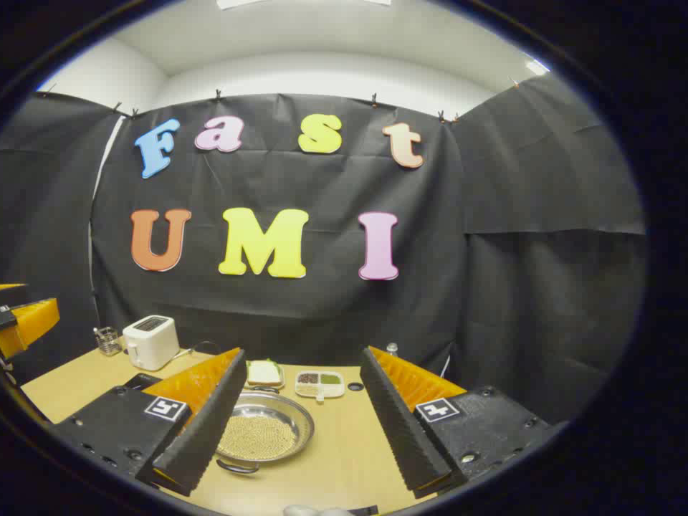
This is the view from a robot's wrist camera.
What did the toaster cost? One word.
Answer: Unknown
From where this photo was taken, how far away is the pot near <264, 433>? Reply in plain English.
Answer: Seen from the camera, the pot near <264, 433> lies at a depth of 38 centimetres.
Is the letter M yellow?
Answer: Yes, the letter M is yellow.
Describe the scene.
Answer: Two black and orange gripper fingers reach over a light wooden table holding a metal pan of small beige grains, a white toaster and a divided dish. Behind the table, black cloth covers the walls, with colourful letters spelling "Fast UMI".
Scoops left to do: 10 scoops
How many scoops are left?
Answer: There are 10 scoops left to do.
